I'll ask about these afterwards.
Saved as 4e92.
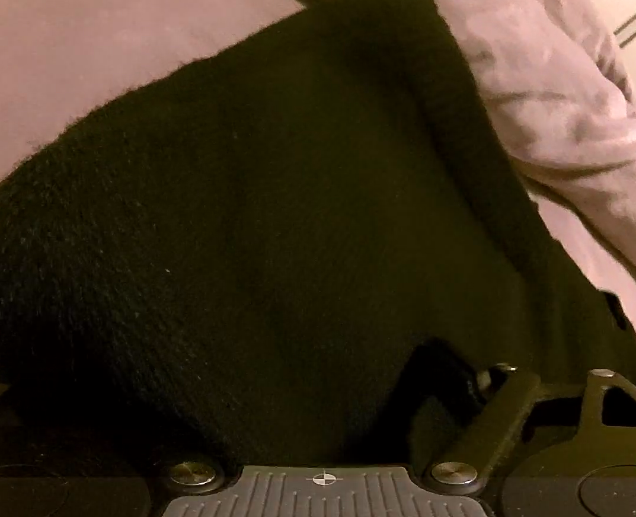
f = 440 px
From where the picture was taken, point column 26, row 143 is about 0.14 metres away.
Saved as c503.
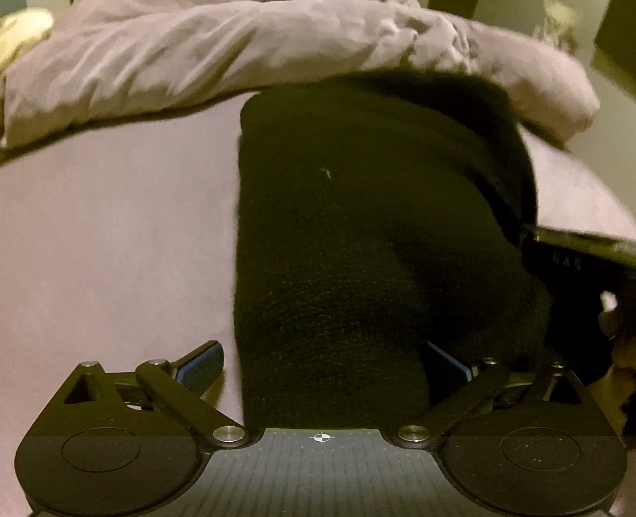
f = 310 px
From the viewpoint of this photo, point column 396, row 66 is 0.43 metres away.
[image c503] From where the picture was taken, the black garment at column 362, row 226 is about 0.14 metres away.
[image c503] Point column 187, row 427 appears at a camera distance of 0.06 metres.
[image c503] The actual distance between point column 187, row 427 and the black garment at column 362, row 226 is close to 0.11 metres.
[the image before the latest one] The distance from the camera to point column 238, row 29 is 0.26 metres.
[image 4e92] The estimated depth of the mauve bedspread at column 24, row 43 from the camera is 0.15 metres.
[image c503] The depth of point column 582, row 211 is 0.32 metres.
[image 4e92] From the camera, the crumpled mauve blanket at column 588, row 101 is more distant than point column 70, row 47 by 0.20 metres.
